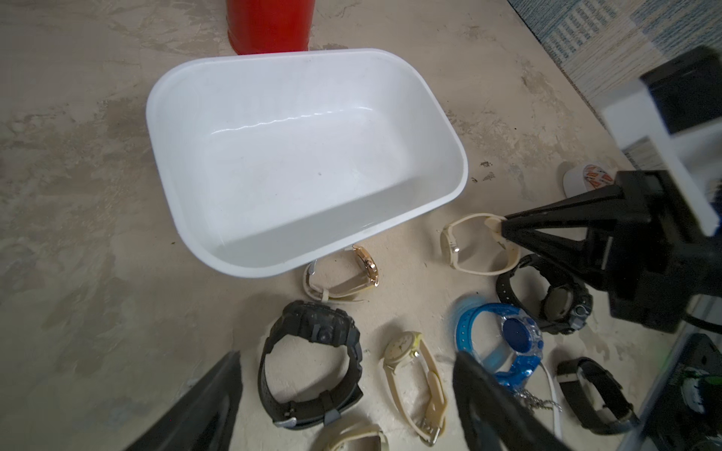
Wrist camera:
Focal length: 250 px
When the blue watch at (515, 335) is dragged toward the photo's centre, which side of it leads, right or left?
Left
As the wrist camera sees it, which direction, right or left, takes the gripper away from contact with the blue watch at (515, 335)?
Left
If depth keying removed only the more distant of the chunky black digital watch at (316, 328) and the blue watch at (515, 335), would the blue watch at (515, 335) stay in the picture?
No
Using a heat-style depth colormap where near is light and far is dark, would the chunky black digital watch at (316, 328) or the blue watch at (515, 335) be the darker patch? Answer the chunky black digital watch at (316, 328) or the blue watch at (515, 335).
The blue watch
